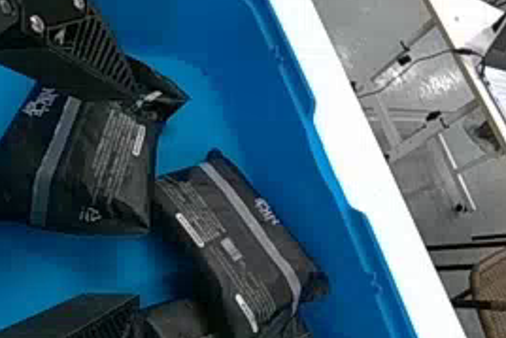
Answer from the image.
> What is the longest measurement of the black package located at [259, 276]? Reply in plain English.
around 11.5cm
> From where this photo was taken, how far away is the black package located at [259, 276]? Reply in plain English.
It's 24.0cm away.
